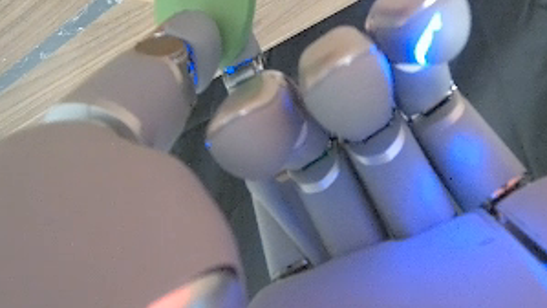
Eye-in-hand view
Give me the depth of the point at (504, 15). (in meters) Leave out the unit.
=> 0.421
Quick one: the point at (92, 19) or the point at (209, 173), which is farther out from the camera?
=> point at (209, 173)
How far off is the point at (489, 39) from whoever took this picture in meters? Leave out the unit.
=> 0.433
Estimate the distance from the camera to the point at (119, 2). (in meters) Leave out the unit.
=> 0.348
